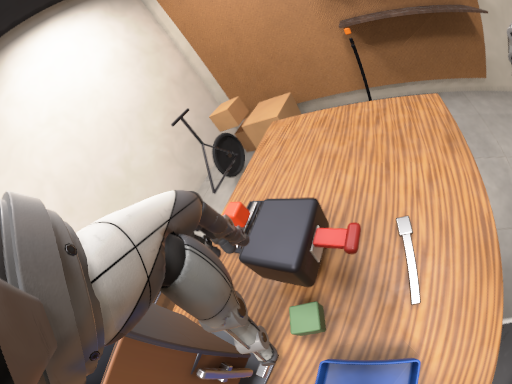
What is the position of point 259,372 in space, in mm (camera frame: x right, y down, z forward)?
(6, 304, 254)

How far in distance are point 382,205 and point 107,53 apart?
2.691m

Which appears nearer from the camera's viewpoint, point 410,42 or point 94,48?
point 410,42

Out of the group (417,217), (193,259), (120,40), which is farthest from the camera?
(120,40)

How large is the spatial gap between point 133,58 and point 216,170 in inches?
70.95

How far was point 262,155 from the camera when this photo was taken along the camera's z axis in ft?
2.690

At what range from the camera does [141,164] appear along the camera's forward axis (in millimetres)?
1943

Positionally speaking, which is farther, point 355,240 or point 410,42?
point 410,42

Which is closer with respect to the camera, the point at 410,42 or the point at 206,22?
the point at 410,42

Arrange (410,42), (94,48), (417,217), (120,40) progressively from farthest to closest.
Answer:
(120,40) > (94,48) > (410,42) > (417,217)

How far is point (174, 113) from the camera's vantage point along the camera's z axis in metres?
2.266

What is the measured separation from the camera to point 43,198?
1105mm

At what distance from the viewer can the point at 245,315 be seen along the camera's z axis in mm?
105

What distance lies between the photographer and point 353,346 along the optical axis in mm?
261

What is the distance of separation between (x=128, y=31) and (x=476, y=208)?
3.139m

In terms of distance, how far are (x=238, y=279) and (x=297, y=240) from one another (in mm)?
259

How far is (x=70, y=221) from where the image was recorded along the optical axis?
1314 millimetres

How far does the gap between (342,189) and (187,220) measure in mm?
483

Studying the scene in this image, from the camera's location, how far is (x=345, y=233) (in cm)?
28.8

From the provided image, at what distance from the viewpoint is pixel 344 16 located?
128.0 centimetres

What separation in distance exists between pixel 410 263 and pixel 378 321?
4.82 inches

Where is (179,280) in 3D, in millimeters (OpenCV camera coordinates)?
(-31, 36, 75)

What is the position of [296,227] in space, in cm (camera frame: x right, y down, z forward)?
(6.5, 5.7, 32.3)
